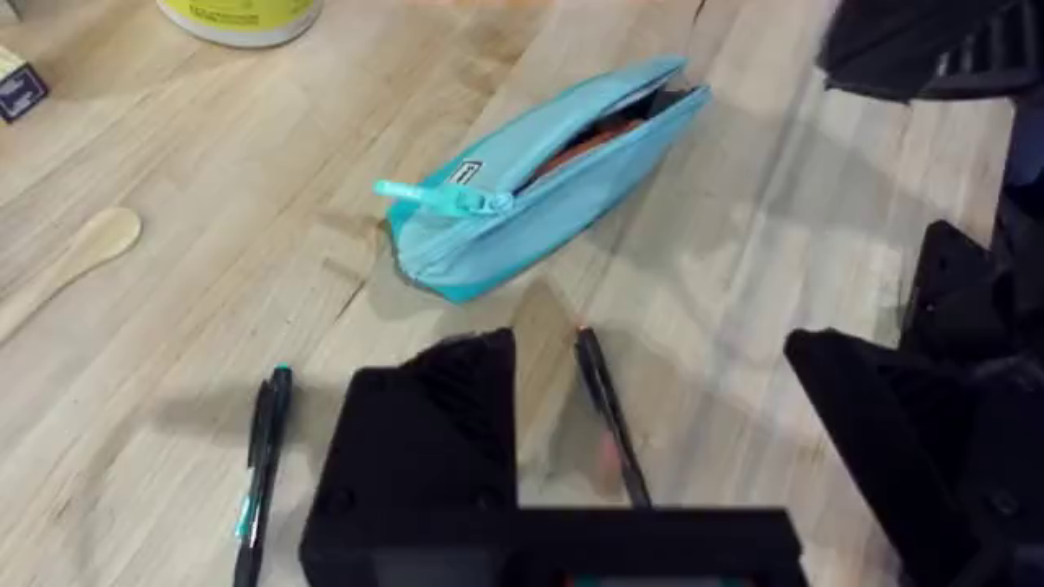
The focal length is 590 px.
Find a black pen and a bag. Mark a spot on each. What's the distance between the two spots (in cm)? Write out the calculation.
Black pen: pixel (273, 393), depth ≈ 32.7 cm
Bag: pixel (530, 185), depth ≈ 31.6 cm
Offset in the image plane ≈ 18.1 cm
Depth offset = 32.7 - 31.6 = 1.1 cm
Total distance = sqrt(offset in the image plane^2 + depth offset^2) = sqrt(18.1^2 + 1.1^2) = 18.1 cm
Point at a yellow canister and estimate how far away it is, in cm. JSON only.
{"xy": [240, 23], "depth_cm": 36.5}
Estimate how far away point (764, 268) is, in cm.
46.6
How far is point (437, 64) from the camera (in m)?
0.429
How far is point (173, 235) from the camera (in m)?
0.343
